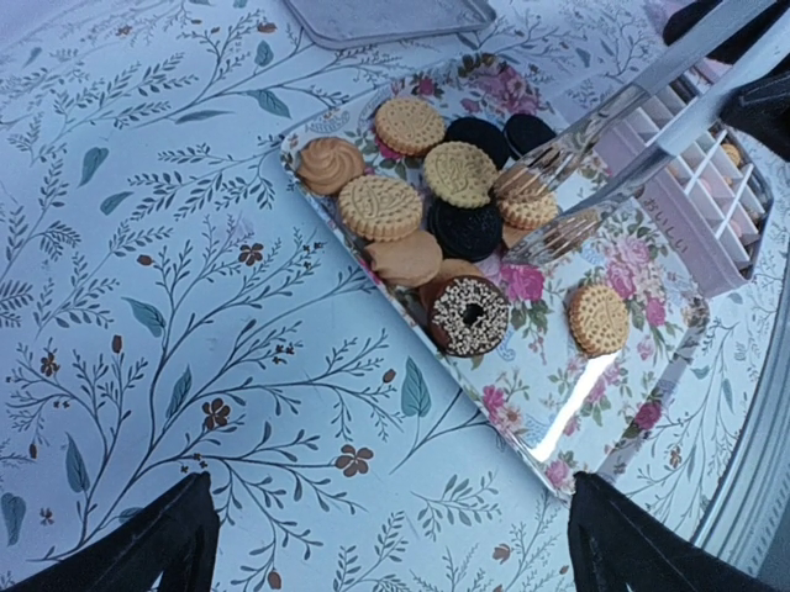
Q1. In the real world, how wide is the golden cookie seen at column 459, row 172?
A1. about 4.3 centimetres

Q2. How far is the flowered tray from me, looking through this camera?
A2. about 23.8 centimetres

